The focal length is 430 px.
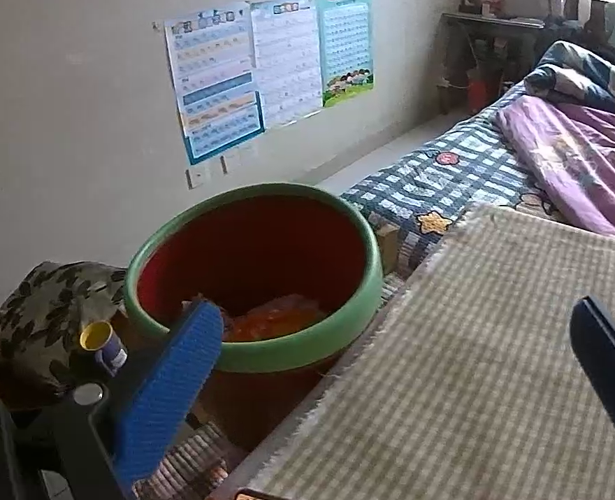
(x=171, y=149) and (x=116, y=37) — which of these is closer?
(x=116, y=37)

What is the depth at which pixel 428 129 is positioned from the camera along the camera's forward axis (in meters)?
2.625

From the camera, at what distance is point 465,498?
0.244 m

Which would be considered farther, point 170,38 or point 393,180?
point 170,38

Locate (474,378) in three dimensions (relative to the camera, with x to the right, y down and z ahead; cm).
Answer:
(12.9, 10.8, 31.9)

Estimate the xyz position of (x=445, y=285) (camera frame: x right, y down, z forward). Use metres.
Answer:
(0.133, 0.037, 0.407)

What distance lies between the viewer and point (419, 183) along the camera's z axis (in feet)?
3.865

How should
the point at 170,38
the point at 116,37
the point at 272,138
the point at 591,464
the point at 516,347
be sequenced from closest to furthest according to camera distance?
the point at 591,464, the point at 516,347, the point at 116,37, the point at 170,38, the point at 272,138

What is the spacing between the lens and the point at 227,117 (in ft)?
5.563

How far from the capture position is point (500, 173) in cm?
120.3

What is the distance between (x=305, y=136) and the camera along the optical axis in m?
2.052

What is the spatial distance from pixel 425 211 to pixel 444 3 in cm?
210.7

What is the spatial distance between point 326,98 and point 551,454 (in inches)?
79.30

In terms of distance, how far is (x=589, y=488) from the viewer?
0.220m

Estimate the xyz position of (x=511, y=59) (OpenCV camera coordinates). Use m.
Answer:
(1.359, -1.285, 2.472)

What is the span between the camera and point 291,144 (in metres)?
2.007

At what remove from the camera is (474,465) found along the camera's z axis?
26.2 cm

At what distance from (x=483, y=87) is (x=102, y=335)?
8.933 feet

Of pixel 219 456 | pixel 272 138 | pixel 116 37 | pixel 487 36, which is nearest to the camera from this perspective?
pixel 219 456

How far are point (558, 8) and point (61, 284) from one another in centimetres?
295.6

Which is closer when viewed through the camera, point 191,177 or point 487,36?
point 191,177

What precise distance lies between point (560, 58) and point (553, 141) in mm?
681

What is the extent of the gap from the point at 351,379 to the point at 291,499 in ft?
0.372
